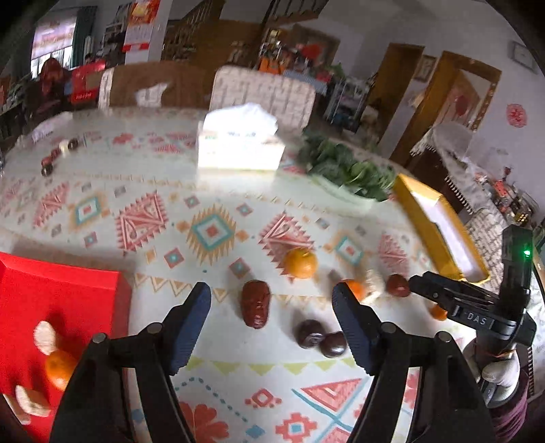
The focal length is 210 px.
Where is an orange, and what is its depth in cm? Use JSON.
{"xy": [299, 260], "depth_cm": 21.2}
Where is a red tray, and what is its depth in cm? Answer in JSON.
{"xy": [103, 294], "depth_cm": 14.7}
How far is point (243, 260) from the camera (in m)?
0.226
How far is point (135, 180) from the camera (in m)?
0.261
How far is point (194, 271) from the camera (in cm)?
20.1
